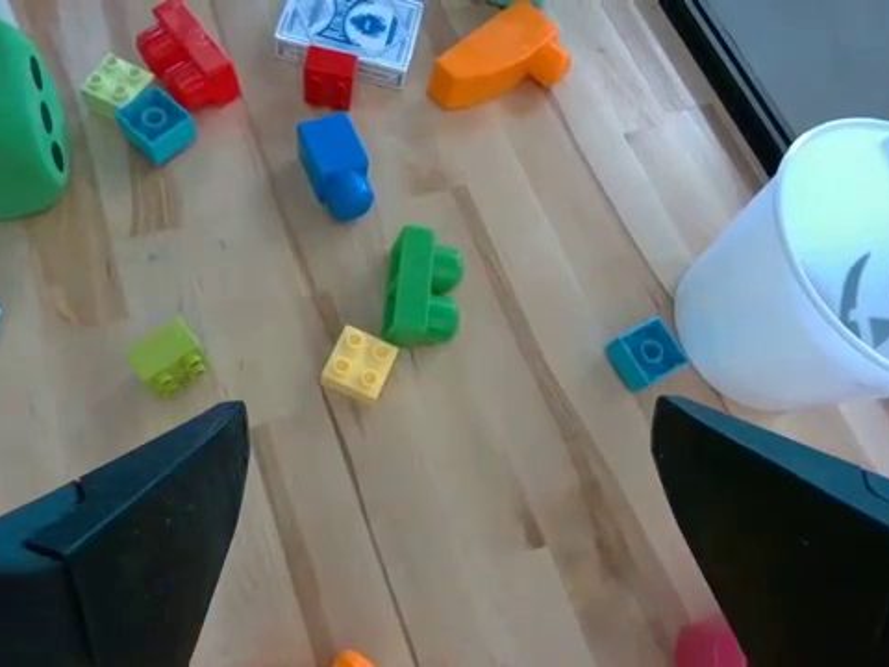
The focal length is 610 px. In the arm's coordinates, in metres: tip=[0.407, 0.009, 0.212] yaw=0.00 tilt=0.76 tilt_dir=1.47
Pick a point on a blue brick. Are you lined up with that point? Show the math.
Blue brick: pixel (332, 162)
Going straight down, the gripper lands at: (390, 533)
Error right in the picture ~ -0.040 m
Error up in the picture ~ 0.202 m
Picture right, in the arm's axes = (cos(yaw), sin(yaw)) = (cos(0.00), sin(0.00)) = (1.000, 0.000)
Picture up, in the arm's axes = (-sin(yaw), cos(yaw)) = (0.000, 1.000)
Move = error right * picture right + error up * picture up = -0.040 * (1.000, 0.000) + 0.202 * (0.000, 1.000) = (-0.040, 0.202) m
New position = tip + move = (0.407, 0.009) + (-0.040, 0.202) = (0.367, 0.211) m
Distance to move = sqrt((-0.040)**2 + 0.202**2) = 0.206 m
Lined up (within 0.02 m)? 0.206 >= 0.02, so no
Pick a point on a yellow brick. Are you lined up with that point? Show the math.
Yellow brick: pixel (358, 364)
Going straight down, the gripper lands at: (390, 533)
Error right in the picture ~ -0.020 m
Error up in the picture ~ 0.084 m
Picture right, in the arm's axes = (cos(yaw), sin(yaw)) = (cos(0.00), sin(0.00)) = (1.000, 0.000)
Picture up, in the arm's axes = (-sin(yaw), cos(yaw)) = (0.000, 1.000)
Move = error right * picture right + error up * picture up = -0.020 * (1.000, 0.000) + 0.084 * (0.000, 1.000) = (-0.020, 0.084) m
New position = tip + move = (0.407, 0.009) + (-0.020, 0.084) = (0.387, 0.093) m
Distance to move = sqrt((-0.020)**2 + 0.084**2) = 0.086 m
Lined up (within 0.02 m)? 0.086 >= 0.02, so no
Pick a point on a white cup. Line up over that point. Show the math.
White cup: pixel (847, 265)
Going straight down, the gripper lands at: (390, 533)
Error right in the picture ~ 0.285 m
Error up in the picture ~ 0.161 m
Picture right, in the arm's axes = (cos(yaw), sin(yaw)) = (cos(0.00), sin(0.00)) = (1.000, 0.000)
Picture up, in the arm's axes = (-sin(yaw), cos(yaw)) = (0.000, 1.000)
Move = error right * picture right + error up * picture up = 0.285 * (1.000, 0.000) + 0.161 * (0.000, 1.000) = (0.285, 0.161) m
New position = tip + move = (0.407, 0.009) + (0.285, 0.161) = (0.692, 0.170) m
Distance to move = sqrt(0.285**2 + 0.161**2) = 0.327 m
Already lined up (within 0.02 m)? 0.327 >= 0.02, so no
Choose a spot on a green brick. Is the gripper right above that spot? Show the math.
Green brick: pixel (419, 288)
Going straight down, the gripper lands at: (390, 533)
Error right in the picture ~ 0.012 m
Error up in the picture ~ 0.126 m
Picture right, in the arm's axes = (cos(yaw), sin(yaw)) = (cos(0.00), sin(0.00)) = (1.000, 0.000)
Picture up, in the arm's axes = (-sin(yaw), cos(yaw)) = (0.000, 1.000)
Move = error right * picture right + error up * picture up = 0.012 * (1.000, 0.000) + 0.126 * (0.000, 1.000) = (0.012, 0.126) m
New position = tip + move = (0.407, 0.009) + (0.012, 0.126) = (0.419, 0.135) m
Distance to move = sqrt(0.012**2 + 0.126**2) = 0.127 m
Lined up (within 0.02 m)? 0.127 >= 0.02, so no
